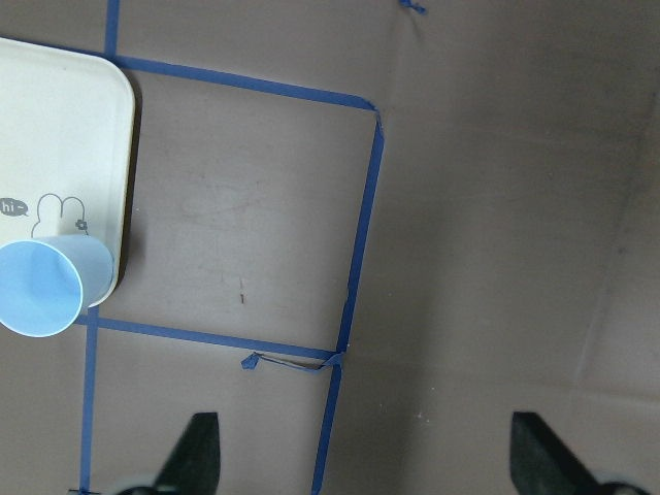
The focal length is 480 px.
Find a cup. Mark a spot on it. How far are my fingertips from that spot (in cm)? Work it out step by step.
Where the fingertips would meet: pixel (369, 421), depth ~ 16.0 cm
Cup: pixel (56, 275), depth ~ 43.5 cm
Ahead = object depth - fingertip depth = 43.5 - 16.0 = 27.5 cm
Right of the fingertips ~ -26.4 cm
Down from the fingertips ~ -3.4 cm
Straight-line distance = sqrt(ahead**2 + right**2 + down**2) = sqrt(27.5**2 + (-26.4)**2 + (-3.4)**2) = 38.3 cm
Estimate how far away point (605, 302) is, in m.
0.463
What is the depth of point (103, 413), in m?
0.477
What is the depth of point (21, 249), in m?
0.378
